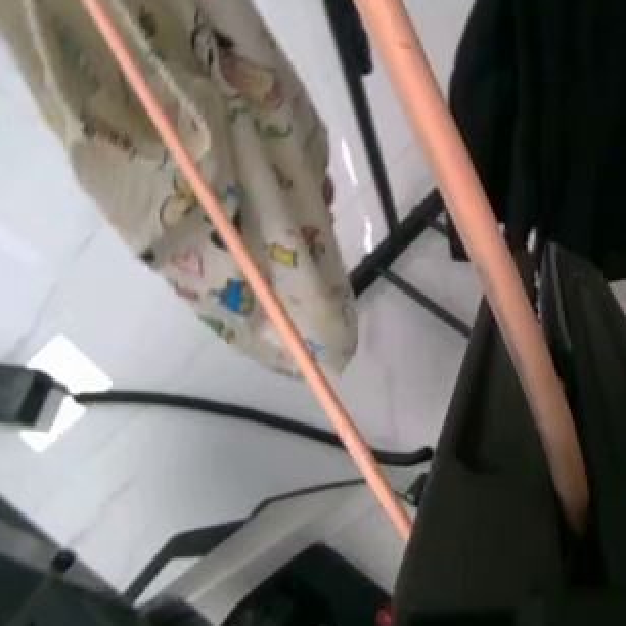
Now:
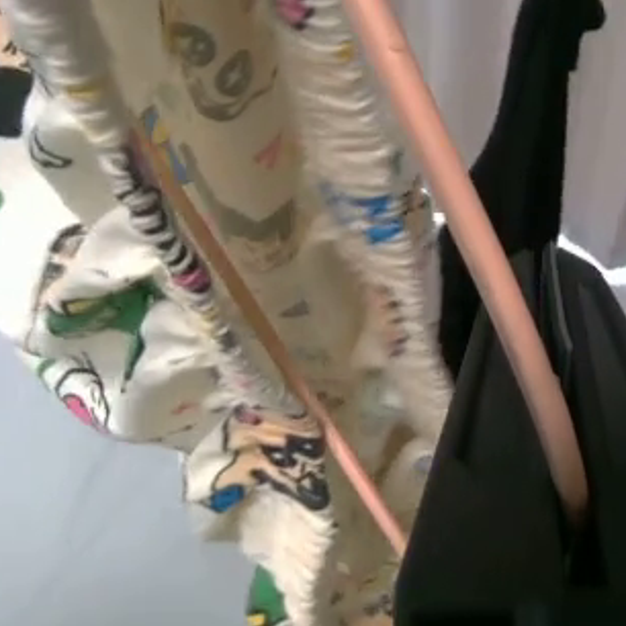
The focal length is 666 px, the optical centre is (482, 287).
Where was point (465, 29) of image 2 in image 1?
out of view
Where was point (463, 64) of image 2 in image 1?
out of view
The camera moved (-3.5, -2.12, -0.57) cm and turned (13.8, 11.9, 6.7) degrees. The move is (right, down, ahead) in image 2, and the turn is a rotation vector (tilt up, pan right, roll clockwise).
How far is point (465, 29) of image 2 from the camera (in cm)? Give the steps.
Same point in image 1: out of view, so can't triangulate
Estimated depth ~ 124.0 cm
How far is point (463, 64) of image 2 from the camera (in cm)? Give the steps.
Same point in image 1: out of view, so can't triangulate
Estimated depth ~ 130.3 cm
